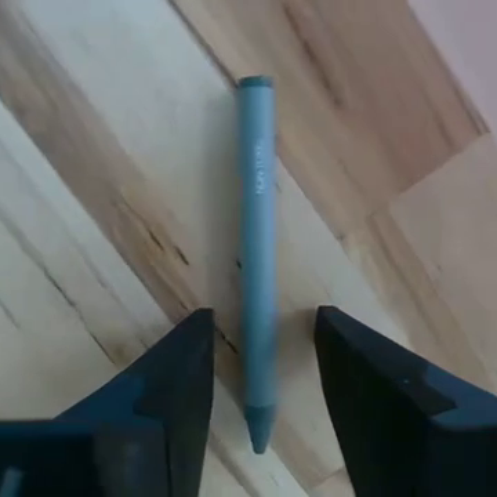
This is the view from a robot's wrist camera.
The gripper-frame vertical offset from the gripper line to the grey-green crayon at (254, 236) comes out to 0.9 inches up.
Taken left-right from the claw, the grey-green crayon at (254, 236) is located 0.2 inches to the left.
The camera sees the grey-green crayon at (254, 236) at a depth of 3.9 inches.
